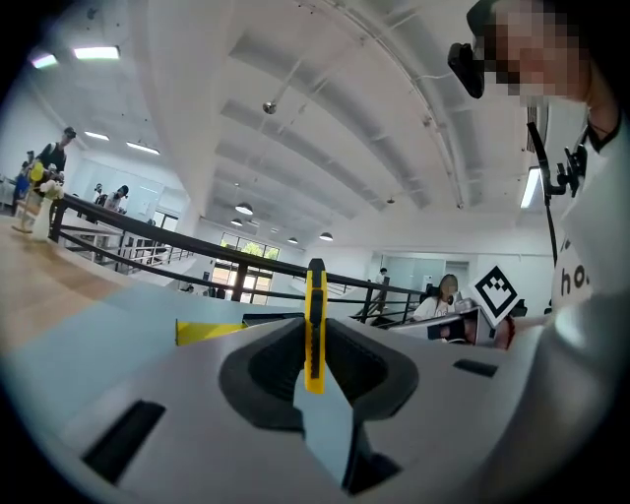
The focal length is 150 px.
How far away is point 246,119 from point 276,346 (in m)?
3.78

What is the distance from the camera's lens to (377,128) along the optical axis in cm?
209.9

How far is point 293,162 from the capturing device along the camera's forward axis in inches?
142.88

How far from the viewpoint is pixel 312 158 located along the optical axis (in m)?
3.22

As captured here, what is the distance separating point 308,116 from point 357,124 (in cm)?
92.5

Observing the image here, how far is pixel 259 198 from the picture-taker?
518.8cm

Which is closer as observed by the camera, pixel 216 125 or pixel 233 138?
pixel 216 125

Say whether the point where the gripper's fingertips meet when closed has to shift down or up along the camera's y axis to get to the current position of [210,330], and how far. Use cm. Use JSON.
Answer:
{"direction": "down", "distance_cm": 18.0}

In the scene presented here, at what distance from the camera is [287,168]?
12.711 ft

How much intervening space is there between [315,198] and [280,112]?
9.501ft

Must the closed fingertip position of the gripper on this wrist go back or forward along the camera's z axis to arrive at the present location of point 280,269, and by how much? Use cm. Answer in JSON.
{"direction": "forward", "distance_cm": 90.1}

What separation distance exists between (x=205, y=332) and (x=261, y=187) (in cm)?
520.9

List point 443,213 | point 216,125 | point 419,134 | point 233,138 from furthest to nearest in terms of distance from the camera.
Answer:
1. point 443,213
2. point 233,138
3. point 216,125
4. point 419,134

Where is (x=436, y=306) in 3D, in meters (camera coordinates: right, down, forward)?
(1.315, 0.627, 1.277)

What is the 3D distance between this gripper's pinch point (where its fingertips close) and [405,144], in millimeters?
3401

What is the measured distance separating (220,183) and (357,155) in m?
4.58

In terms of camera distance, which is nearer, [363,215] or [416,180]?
[416,180]

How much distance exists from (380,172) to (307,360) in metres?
4.09

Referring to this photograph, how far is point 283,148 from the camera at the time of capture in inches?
124.16

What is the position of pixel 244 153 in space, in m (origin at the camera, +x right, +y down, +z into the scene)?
(-1.917, -2.625, 3.434)

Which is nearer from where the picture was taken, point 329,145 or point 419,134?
point 419,134

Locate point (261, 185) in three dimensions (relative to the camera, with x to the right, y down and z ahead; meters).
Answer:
(-1.792, -2.128, 4.615)

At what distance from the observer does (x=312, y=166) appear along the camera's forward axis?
3.68 meters

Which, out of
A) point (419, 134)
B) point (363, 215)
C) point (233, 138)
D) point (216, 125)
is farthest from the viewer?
point (363, 215)

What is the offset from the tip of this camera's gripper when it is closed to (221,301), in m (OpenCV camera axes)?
(-0.480, 0.218, 0.552)

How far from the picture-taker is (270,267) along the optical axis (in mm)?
959

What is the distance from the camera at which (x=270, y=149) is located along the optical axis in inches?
126.57
